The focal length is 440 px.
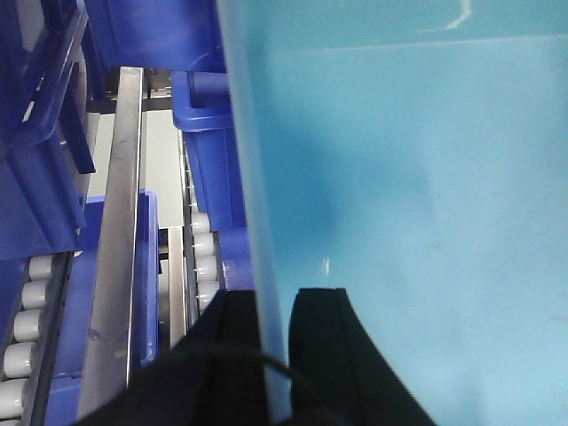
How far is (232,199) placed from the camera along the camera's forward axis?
1.575 ft

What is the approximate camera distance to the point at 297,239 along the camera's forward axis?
0.660 ft

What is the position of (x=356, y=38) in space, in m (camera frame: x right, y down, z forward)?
(0.040, -0.076, 0.216)

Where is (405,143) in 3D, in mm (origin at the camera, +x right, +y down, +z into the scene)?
(62, -24, 207)

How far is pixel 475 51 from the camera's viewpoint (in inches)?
8.48

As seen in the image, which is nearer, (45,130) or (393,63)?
(393,63)

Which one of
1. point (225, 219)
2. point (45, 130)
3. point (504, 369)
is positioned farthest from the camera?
point (225, 219)

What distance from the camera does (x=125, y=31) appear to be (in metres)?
0.456

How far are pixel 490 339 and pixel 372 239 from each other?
6.5 centimetres

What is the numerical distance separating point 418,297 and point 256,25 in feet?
0.489

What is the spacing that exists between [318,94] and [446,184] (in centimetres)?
7.5

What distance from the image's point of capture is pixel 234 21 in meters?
0.183

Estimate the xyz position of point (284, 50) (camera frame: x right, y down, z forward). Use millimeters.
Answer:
(5, -73, 222)

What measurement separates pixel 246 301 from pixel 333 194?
111mm

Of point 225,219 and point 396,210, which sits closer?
point 396,210

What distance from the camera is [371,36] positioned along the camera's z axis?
0.215 m

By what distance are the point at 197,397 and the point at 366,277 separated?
5.40 inches

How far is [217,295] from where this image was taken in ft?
0.357

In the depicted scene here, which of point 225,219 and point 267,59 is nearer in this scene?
point 267,59

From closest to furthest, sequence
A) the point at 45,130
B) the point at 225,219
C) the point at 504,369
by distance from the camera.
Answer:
1. the point at 504,369
2. the point at 45,130
3. the point at 225,219

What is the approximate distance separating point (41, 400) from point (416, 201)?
0.373 meters

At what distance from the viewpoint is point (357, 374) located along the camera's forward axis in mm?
79

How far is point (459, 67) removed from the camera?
0.702 ft
